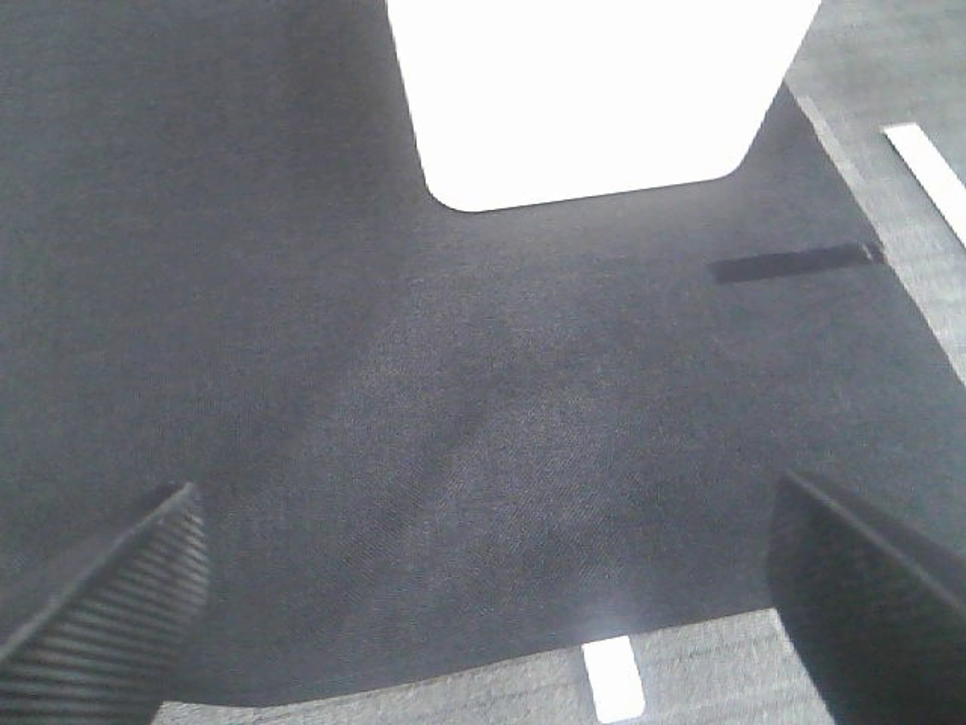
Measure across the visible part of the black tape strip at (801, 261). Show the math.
Real size: about 10.8 cm
Edges: (713, 273), (882, 251)
Size in the image = sqrt((882 - 713)^2 + (273 - 251)^2) = 170 px
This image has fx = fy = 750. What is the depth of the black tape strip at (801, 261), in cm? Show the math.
Depth = focal length * real size / size in the image = 750 * 10.8 / 170 = 47.6 cm
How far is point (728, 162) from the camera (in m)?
0.486
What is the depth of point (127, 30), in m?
0.594
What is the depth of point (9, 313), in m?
0.455
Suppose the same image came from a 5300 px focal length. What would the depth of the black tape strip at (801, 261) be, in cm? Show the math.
Depth = focal length * real size / size in the image = 5300 * 10.8 / 170 = 336.7 cm
